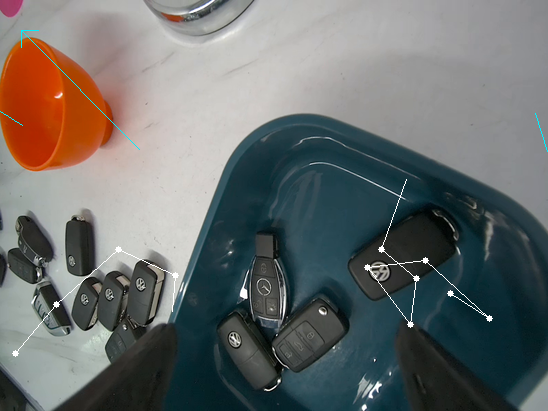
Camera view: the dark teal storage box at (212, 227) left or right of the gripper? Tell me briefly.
Going by the photo, left.
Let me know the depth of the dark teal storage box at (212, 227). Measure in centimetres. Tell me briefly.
Close to 14.3 centimetres.
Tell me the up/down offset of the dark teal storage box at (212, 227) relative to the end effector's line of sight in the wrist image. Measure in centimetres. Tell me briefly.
Estimate: 1.3 centimetres up.
